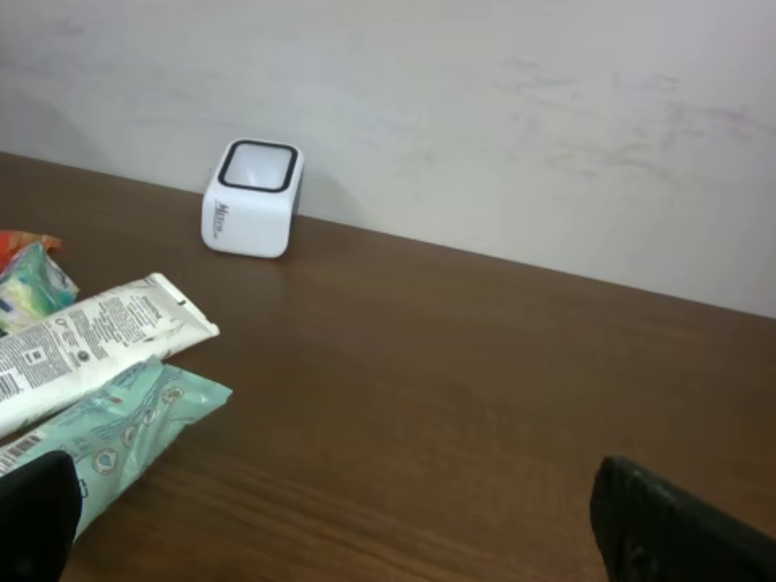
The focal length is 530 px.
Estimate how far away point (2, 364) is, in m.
0.297
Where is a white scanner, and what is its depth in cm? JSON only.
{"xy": [251, 198], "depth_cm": 52.2}
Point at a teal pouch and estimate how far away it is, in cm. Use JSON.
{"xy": [86, 429], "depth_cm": 28.0}
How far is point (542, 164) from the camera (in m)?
0.552
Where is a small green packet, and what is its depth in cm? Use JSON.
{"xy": [26, 278], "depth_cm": 37.1}
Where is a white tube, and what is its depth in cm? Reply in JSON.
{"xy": [31, 372], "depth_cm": 30.6}
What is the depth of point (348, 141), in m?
0.600
